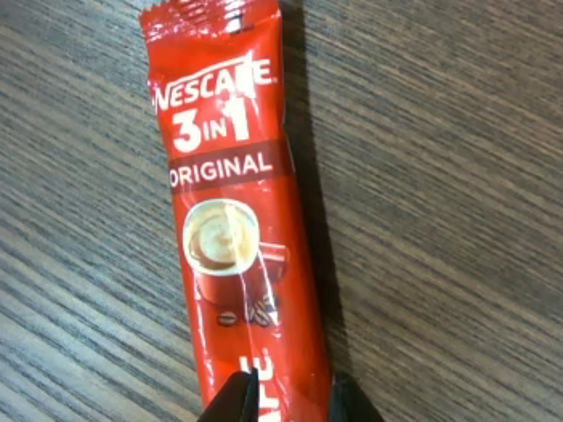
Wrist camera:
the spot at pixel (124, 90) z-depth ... 4.9 in
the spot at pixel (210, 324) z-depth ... 4.2 in
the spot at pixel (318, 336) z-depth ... 4.2 in
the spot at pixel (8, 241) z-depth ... 5.5 in
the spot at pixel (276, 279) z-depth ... 4.1 in
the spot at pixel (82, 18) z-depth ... 4.9 in
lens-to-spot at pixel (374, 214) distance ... 4.3 in
